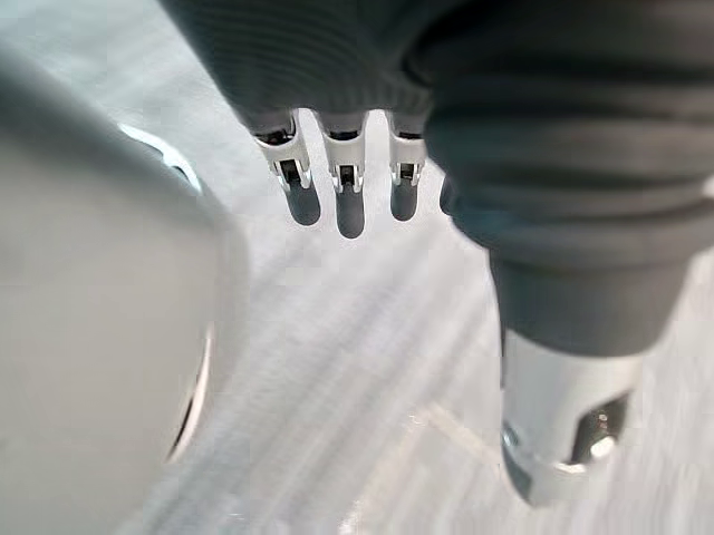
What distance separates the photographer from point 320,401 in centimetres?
50.7

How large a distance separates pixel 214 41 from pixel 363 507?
0.61m

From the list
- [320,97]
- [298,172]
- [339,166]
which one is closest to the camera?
[320,97]

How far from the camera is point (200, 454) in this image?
1.379 feet

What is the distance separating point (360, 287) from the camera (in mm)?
565

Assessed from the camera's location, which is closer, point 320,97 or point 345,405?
point 320,97

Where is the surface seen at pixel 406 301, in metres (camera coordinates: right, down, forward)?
(0.074, 0.046, 0.609)

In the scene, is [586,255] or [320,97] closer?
[586,255]

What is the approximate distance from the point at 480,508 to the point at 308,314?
515mm

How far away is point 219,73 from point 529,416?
9.3 cm

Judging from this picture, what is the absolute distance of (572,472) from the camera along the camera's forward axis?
0.07m

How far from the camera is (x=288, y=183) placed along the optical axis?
0.569 ft

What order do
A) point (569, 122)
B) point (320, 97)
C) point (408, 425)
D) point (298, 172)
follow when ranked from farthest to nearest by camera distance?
point (408, 425)
point (298, 172)
point (320, 97)
point (569, 122)

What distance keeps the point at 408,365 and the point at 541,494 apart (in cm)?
52.1

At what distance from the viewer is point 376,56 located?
51mm

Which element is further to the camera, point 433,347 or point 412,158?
point 433,347

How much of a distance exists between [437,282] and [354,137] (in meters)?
0.50

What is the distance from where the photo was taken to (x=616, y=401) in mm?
62

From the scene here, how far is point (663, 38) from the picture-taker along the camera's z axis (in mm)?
35

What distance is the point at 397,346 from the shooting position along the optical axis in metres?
0.59

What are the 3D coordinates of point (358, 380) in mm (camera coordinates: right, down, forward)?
(-12, 169, 542)

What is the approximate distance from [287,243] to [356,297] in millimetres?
143

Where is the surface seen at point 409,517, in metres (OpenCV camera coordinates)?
(0.074, 0.407, 0.563)
